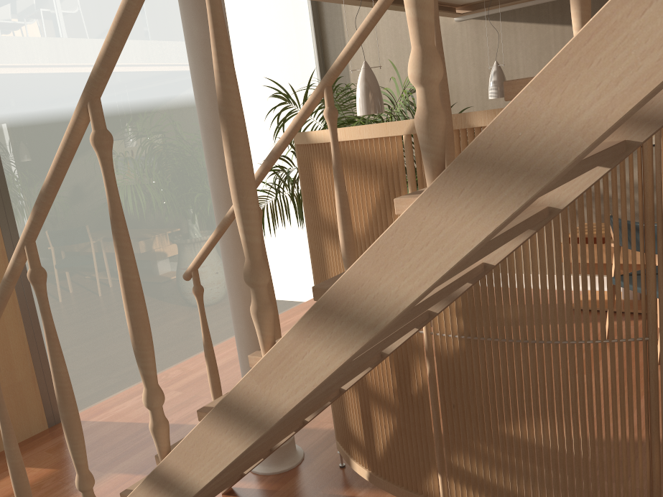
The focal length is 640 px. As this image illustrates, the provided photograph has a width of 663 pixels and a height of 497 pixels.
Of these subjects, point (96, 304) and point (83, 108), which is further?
point (96, 304)

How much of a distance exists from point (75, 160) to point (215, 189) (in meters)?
1.73

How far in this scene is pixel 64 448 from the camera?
3.74 metres

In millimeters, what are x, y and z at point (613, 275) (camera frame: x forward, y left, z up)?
(4190, -1855, -178)

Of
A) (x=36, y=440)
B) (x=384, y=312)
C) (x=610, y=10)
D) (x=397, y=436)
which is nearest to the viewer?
(x=610, y=10)

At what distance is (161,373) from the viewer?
477cm

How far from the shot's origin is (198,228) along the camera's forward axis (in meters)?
5.09

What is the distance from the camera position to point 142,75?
15.2 ft

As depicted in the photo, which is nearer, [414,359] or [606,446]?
[606,446]

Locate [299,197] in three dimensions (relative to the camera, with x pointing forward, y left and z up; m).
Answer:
(4.71, 0.24, 0.37)

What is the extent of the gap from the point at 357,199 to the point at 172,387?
2624 mm

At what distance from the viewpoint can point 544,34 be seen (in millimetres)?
5151

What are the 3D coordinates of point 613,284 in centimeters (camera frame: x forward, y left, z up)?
(416, -185, -23)

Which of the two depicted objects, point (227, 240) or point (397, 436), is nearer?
point (397, 436)

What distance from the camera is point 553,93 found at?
851 millimetres

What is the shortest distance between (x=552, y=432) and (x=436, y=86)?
63.6 inches

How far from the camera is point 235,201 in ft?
4.09

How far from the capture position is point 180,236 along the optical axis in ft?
16.2

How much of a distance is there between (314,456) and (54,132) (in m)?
2.61

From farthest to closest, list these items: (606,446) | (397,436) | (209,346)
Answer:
(209,346)
(397,436)
(606,446)

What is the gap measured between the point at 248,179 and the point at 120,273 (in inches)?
19.2

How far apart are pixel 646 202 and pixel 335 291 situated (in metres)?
1.27

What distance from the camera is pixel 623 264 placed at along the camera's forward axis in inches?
78.7
